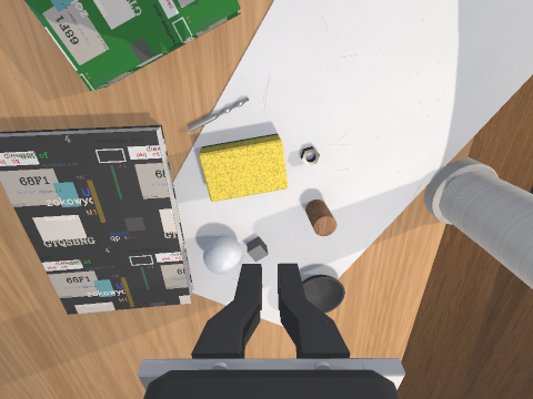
### Right or left: which way to slide the gripper toward the cylinder?
right

### Left/right offset of the nut with respect to the end effector? [cm]
right: 5

### How far away along the pointing direction is the cylinder from the gripper fingertips? [cm]
17

